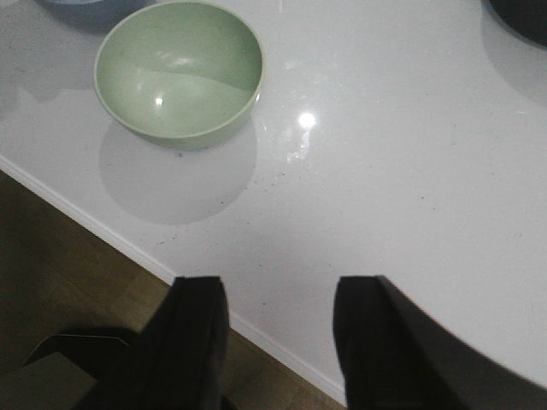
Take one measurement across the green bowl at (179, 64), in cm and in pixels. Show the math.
Physical span ≈ 13.0 cm
Edges: (95, 75), (261, 75)
Span in the image = 261 − 95 = 166 px
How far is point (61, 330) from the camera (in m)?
1.012
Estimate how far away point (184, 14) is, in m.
0.369
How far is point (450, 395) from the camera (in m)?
0.068
